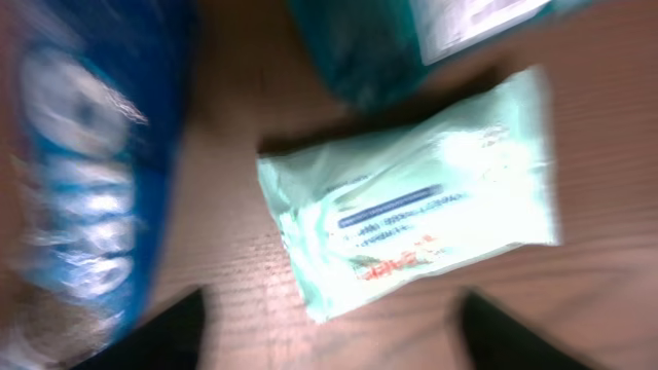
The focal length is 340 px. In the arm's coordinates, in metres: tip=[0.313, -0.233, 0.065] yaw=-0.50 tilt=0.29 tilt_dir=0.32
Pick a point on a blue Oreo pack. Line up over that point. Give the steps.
Blue Oreo pack: at (104, 63)
Where the gripper would land: (304, 233)
Offset right in the image ~ -0.069 m
Offset up in the image ~ 0.068 m
Image right, in the arm's axes = (cos(yaw), sin(yaw)) = (cos(-0.50), sin(-0.50)) = (0.878, -0.479)
Image up, in the arm's axes = (-sin(yaw), cos(yaw)) = (0.479, 0.878)
Move = offset right * image right + offset up * image up = -0.069 * (0.878, -0.479) + 0.068 * (0.479, 0.878) = (-0.028, 0.093) m
New position = tip + move = (0.313, -0.233) + (-0.028, 0.093) = (0.285, -0.140) m
Distance to move = sqrt((-0.028)**2 + 0.093**2) = 0.097 m
Already lined up (within 0.02 m)? 0.097 >= 0.02, so no
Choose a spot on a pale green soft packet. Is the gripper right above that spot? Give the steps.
Pale green soft packet: at (401, 204)
Where the gripper would land: (304, 233)
Offset right in the image ~ 0.043 m
Offset up in the image ~ 0.012 m
Image right, in the arm's axes = (cos(yaw), sin(yaw)) = (cos(-0.50), sin(-0.50)) = (0.878, -0.479)
Image up, in the arm's axes = (-sin(yaw), cos(yaw)) = (0.479, 0.878)
Move = offset right * image right + offset up * image up = 0.043 * (0.878, -0.479) + 0.012 * (0.479, 0.878) = (0.044, -0.010) m
New position = tip + move = (0.313, -0.233) + (0.044, -0.010) = (0.357, -0.243) m
Distance to move = sqrt(0.044**2 + (-0.010)**2) = 0.045 m
Lined up (within 0.02 m)? 0.045 >= 0.02, so no
